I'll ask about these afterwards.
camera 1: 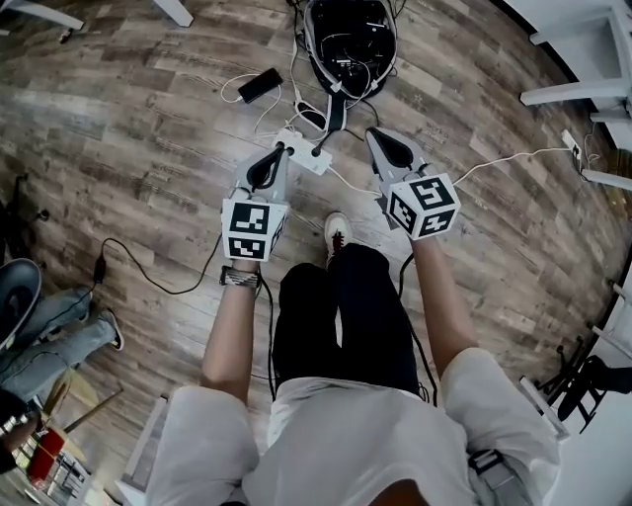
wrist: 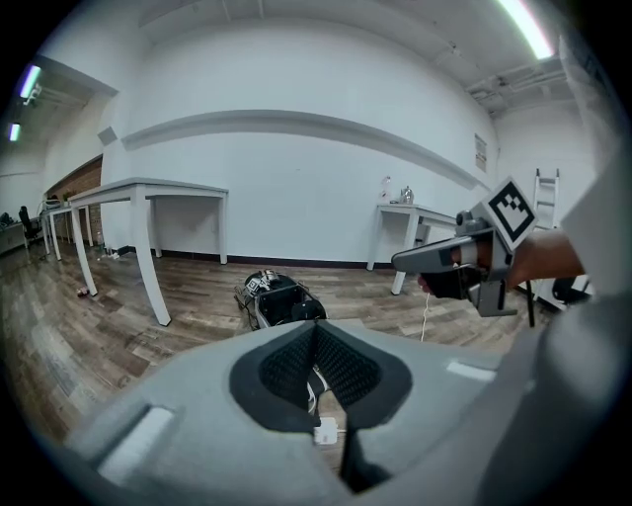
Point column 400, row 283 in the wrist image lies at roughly 1.17 m from the camera.
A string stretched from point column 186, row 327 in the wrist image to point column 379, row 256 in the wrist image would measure 1.87 m.
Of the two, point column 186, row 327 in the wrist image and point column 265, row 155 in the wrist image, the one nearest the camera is point column 186, row 327 in the wrist image.
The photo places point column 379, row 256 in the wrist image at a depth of 1.70 m.
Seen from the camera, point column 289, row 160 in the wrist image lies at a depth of 1.28 m.
